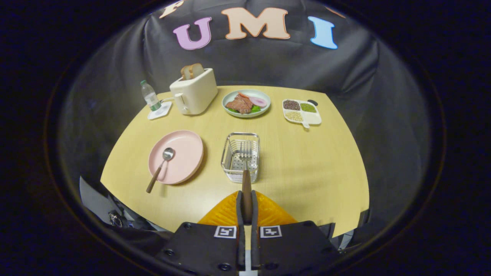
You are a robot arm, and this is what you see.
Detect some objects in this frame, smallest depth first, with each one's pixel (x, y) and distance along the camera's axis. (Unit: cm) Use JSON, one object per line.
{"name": "metal wire basket", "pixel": [233, 166], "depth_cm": 34.4}
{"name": "spoon with brown handle", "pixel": [168, 153], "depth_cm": 36.4}
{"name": "pink plate", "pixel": [187, 146], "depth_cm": 39.5}
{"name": "clear plastic bottle", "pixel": [148, 92], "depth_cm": 40.7}
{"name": "bread slice", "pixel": [185, 73], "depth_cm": 41.2}
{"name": "white toaster", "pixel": [192, 96], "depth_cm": 42.0}
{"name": "bread slice", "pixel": [196, 69], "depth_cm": 42.1}
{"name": "white divided tray", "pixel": [308, 118], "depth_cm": 45.9}
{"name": "plate of food", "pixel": [243, 103], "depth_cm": 47.4}
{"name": "white coaster", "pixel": [164, 108], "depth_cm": 55.9}

